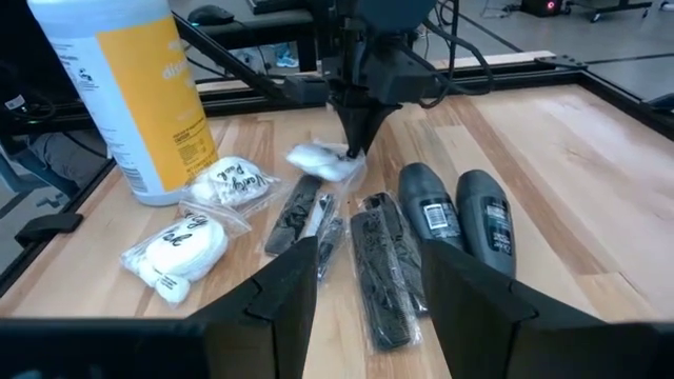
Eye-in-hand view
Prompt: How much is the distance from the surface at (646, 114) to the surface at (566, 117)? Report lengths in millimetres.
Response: 89 mm

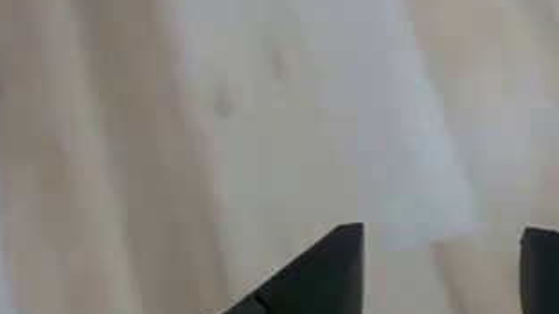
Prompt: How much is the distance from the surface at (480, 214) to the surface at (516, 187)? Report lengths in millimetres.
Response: 17 mm

